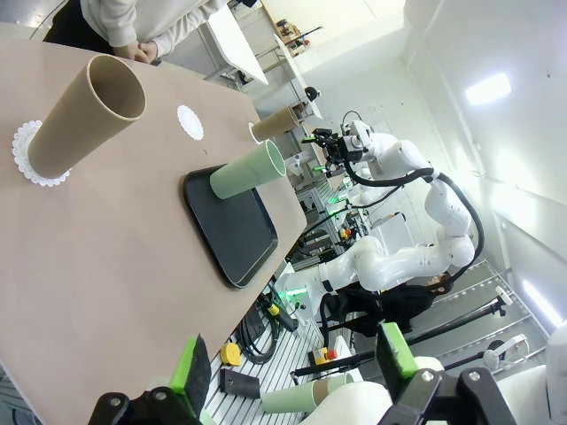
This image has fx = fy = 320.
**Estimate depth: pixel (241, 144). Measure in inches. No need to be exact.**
38 in or so.

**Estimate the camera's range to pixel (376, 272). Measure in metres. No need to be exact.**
Somewhere near 1.05 m.

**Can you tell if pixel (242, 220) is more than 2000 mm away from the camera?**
No

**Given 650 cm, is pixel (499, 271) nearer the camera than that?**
Yes

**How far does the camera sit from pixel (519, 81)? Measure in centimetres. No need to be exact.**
Its depth is about 214 cm.

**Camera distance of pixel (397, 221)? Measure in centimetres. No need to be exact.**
Maybe 269 cm.

